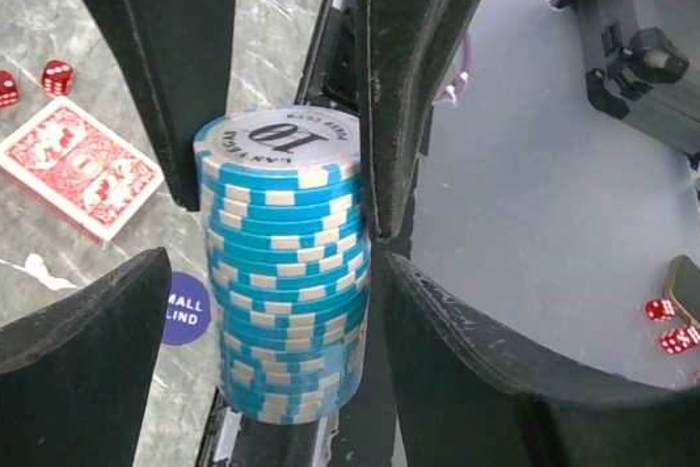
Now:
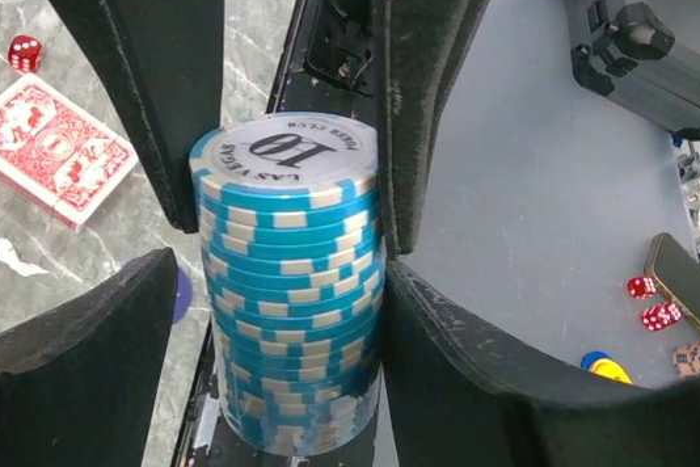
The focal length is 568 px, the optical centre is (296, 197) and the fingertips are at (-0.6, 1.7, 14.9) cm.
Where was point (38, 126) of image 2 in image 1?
[69, 146]
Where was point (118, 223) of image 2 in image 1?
[143, 240]
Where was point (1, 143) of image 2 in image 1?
[34, 162]
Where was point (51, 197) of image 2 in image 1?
[80, 214]
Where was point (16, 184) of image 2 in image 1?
[47, 201]
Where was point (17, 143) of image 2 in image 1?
[49, 162]
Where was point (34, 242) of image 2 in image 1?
[63, 257]
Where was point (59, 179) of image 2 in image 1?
[88, 196]
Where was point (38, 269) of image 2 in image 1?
[66, 283]
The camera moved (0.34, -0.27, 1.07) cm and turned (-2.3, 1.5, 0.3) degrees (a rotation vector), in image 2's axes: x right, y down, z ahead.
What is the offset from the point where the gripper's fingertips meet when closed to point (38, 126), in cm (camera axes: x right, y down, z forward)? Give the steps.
In image 1: (69, 146)
Lens distortion: small, but there's too little parallax to triangulate reliably
Depth by eye: about 35.1 cm
Right of the camera = (x - centre x) * depth / focal length = (38 - 296) * 35.1 / 568 = -15.9 cm
Down from the camera = (y - centre y) * depth / focal length = (126 - 197) * 35.1 / 568 = -4.4 cm
From the fingertips = (right, down, depth) - fingertips = (-15.9, -4.4, 35.1) - (-0.6, 1.7, 14.9) = (-15.3, -6.1, 20.2) cm
If I closed now, would that point be between the fingertips? no
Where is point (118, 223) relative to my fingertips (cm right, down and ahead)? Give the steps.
In image 1: (143, 240)
Lens distortion: small
With the camera's turn undone = (143, 240) rotated by (2.3, -1.5, -0.3) degrees = (127, 218)
Shift in x = 127 - 118 = 9 px, too small to triangulate
Depth by eye: about 36.5 cm
Right of the camera = (x - centre x) * depth / focal length = (118 - 296) * 36.5 / 568 = -11.4 cm
Down from the camera = (y - centre y) * depth / focal length = (223 - 197) * 36.5 / 568 = 1.7 cm
From the fingertips = (right, down, depth) - fingertips = (-11.4, 1.7, 36.5) - (-0.6, 1.7, 14.9) = (-10.8, 0.0, 21.6) cm
If I closed now, would that point be between the fingertips? no
